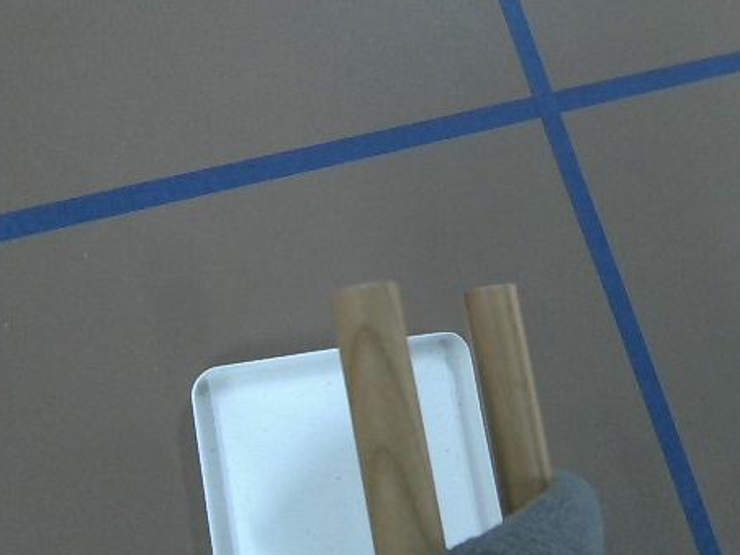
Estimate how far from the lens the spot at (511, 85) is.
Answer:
33.6 cm
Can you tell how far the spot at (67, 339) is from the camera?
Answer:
27.2 cm
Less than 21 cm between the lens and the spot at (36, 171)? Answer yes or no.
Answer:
no
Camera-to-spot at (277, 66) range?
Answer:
31.3 cm
